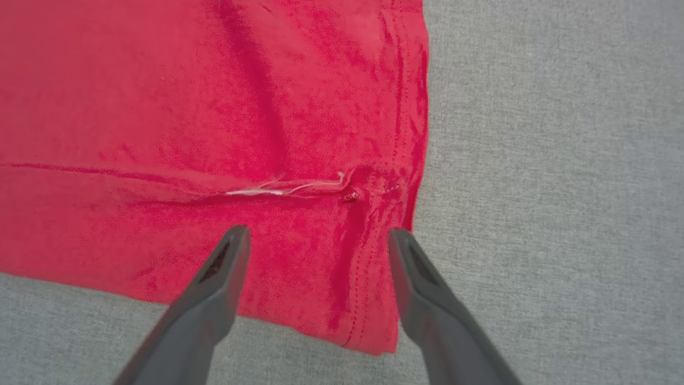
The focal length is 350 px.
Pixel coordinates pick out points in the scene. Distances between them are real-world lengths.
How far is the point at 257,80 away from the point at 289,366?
0.150 m

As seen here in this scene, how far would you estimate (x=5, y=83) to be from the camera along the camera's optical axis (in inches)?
7.61

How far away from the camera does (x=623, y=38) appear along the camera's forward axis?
8.73 inches

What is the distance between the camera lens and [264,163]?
0.181 metres

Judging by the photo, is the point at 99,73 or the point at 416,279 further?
the point at 99,73

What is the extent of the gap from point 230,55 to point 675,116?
9.93 inches

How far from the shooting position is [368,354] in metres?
0.160

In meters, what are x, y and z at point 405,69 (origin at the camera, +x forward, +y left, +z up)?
(0.197, -0.034, 0.068)

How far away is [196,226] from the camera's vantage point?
17.1 centimetres

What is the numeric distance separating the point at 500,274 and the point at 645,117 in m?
0.125

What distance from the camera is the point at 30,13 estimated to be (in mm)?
210

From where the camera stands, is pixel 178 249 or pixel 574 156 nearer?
pixel 178 249

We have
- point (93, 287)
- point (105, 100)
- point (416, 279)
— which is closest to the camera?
point (416, 279)

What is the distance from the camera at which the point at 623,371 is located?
0.166m

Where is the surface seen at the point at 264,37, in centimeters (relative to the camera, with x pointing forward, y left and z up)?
(19.3, 4.3, 8.6)

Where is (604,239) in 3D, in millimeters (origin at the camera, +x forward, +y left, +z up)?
(181, -128, -23)

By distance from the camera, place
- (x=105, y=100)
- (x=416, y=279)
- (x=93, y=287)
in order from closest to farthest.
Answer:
1. (x=416, y=279)
2. (x=93, y=287)
3. (x=105, y=100)

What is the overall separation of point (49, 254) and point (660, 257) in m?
0.313

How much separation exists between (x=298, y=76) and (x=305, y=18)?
0.045 m

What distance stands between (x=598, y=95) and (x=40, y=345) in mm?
331

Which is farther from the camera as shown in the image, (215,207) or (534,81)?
(534,81)

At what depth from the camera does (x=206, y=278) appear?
82mm

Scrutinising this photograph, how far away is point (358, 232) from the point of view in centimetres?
16.8
